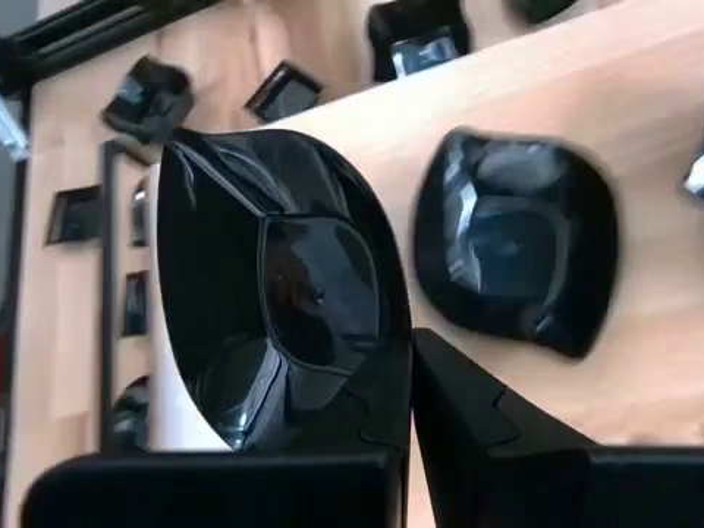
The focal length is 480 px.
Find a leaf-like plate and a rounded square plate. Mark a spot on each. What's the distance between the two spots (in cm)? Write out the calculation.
Leaf-like plate: pixel (272, 294), depth ~ 12.1 cm
Rounded square plate: pixel (515, 241), depth ~ 18.7 cm
Offset across the image ~ 8.4 cm
Depth offset = 18.7 - 12.1 = 6.6 cm
Distance = sqrt(offset across the image**2 + depth offset**2) = sqrt(8.4**2 + 6.6**2) = 10.7 cm
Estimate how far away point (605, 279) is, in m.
0.18
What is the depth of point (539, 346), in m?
0.20
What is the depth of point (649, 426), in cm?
18.2
